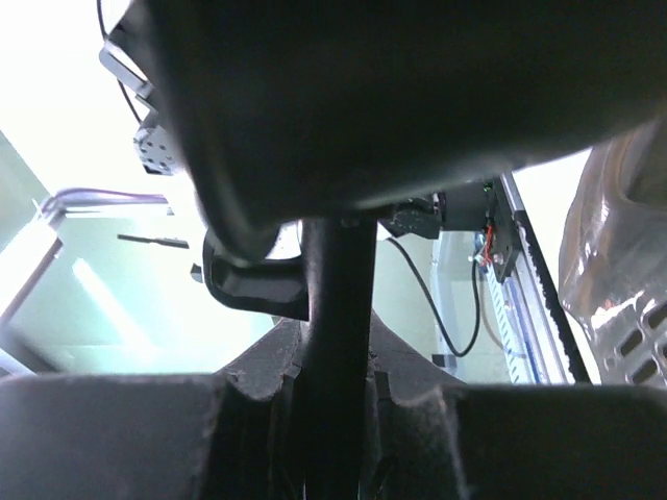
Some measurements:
[INFO] the handle seen at 339,302 observed depth: 7.7 cm
[INFO] point 20,253 observed depth: 82.4 cm
[INFO] point 325,399 observed depth: 8.3 cm
[INFO] point 272,153 observed depth: 5.6 cm
[INFO] point 280,354 observed depth: 9.9 cm
[INFO] point 108,151 observed depth: 87.7 cm
[INFO] camera-to-point 164,220 distance: 96.7 cm
